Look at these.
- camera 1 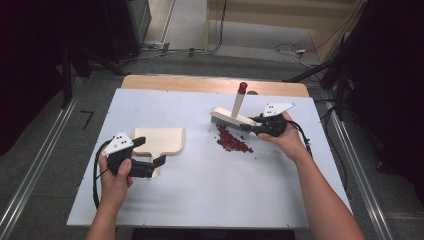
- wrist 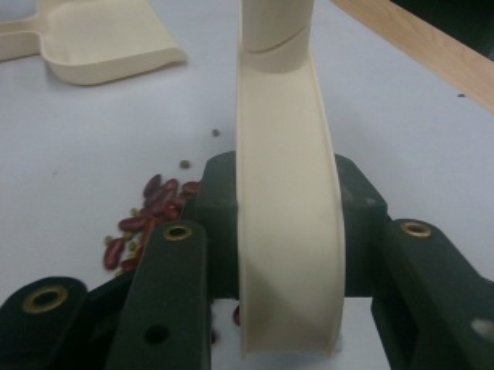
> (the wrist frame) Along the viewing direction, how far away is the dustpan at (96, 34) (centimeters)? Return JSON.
{"answer_cm": 30.8}
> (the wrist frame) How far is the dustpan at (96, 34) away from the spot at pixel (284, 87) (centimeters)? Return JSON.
{"answer_cm": 28.2}
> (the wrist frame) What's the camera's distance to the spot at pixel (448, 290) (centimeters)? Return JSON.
{"answer_cm": 5.5}
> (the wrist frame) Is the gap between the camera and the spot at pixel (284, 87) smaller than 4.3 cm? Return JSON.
{"answer": false}
